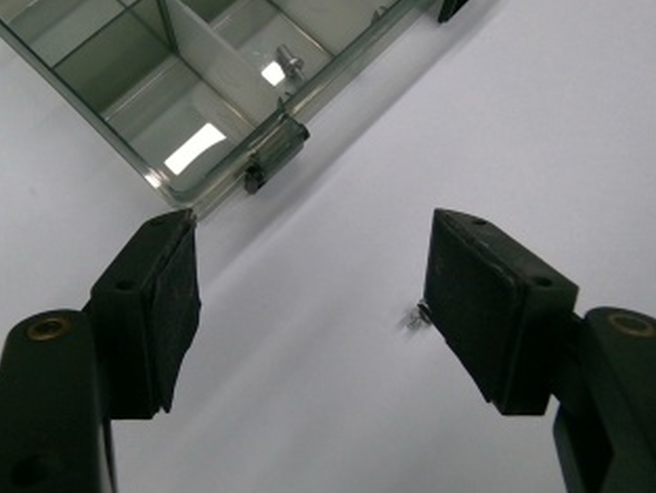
depth reading for the black latch located at (x=273, y=160)	6.3 inches
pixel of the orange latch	orange latch not found
